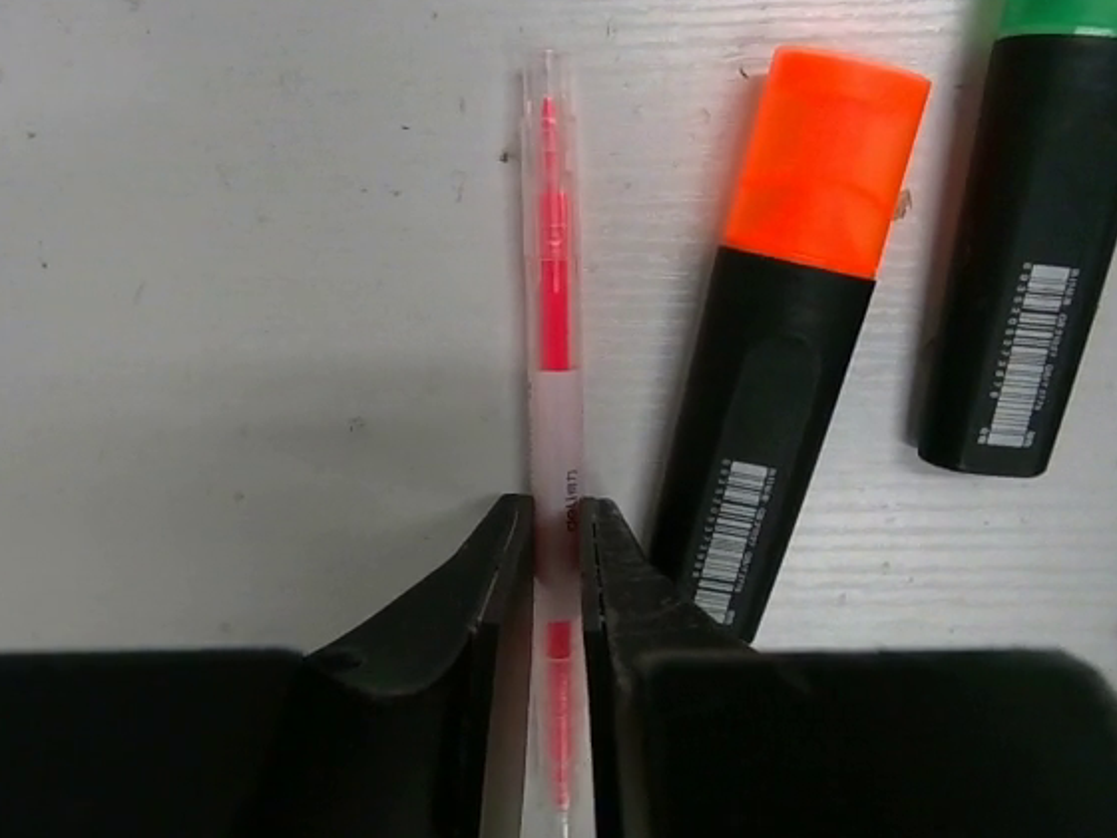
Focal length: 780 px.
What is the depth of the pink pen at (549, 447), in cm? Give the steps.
Actual size: about 1.0 cm
Edges: (529, 448), (583, 447)
Apparent size = sqrt((583 - 529)^2 + (448 - 447)^2) = 54 px
Depth = focal length * actual size / apparent size = 780 * 1.0 / 54 = 14.4 cm
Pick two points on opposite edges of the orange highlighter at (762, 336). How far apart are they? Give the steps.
Actual size: about 2.6 cm
Edges: (704, 320), (849, 362)
Apparent size = sqrt((849 - 704)^2 + (362 - 320)^2) = 151 px
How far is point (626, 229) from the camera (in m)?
0.139
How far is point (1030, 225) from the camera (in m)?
0.128
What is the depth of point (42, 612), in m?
0.155
